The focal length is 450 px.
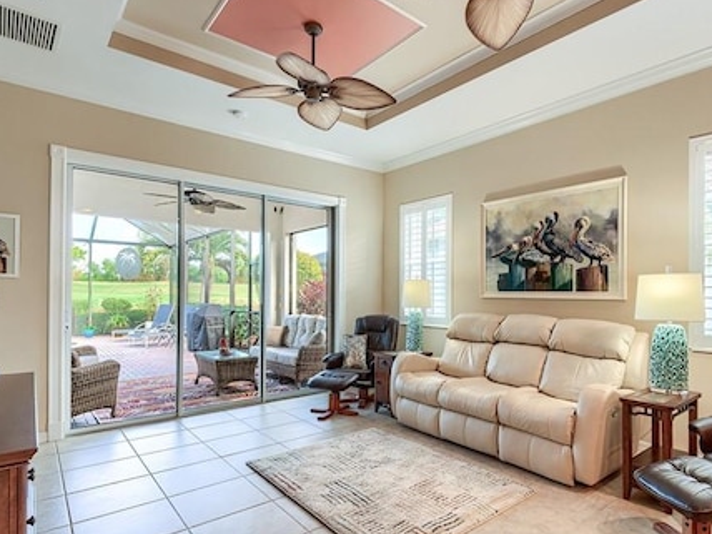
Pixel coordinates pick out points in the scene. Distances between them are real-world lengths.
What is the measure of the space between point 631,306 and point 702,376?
742 millimetres

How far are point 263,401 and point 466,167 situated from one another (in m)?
3.57

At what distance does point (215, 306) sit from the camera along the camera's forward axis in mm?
5267

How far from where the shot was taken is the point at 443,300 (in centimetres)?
529

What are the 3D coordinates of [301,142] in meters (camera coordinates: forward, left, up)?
(5.52, 0.58, 1.45)

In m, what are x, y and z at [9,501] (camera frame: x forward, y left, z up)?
(1.48, 1.02, -0.71)

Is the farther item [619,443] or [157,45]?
[157,45]

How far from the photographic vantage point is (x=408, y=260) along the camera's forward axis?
19.2 feet

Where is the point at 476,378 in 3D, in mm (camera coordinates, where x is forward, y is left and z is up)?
(3985, -1128, -1033)

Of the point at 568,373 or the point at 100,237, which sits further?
the point at 100,237

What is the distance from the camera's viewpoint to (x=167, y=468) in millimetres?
3447

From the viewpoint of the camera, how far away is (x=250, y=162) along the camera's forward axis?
17.6ft

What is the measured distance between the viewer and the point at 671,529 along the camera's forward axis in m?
2.12

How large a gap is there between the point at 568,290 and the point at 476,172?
5.74 ft

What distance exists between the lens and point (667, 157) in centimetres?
324

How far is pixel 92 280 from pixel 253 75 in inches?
94.4

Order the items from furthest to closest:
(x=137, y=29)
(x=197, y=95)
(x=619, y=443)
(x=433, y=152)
(x=433, y=152) > (x=197, y=95) > (x=137, y=29) > (x=619, y=443)

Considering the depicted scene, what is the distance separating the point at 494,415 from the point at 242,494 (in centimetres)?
182

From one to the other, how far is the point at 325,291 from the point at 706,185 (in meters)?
4.27

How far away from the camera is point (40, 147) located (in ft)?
14.1

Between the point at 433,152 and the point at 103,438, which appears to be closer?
the point at 103,438

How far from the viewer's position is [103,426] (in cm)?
444

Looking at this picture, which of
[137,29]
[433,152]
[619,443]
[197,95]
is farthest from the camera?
[433,152]
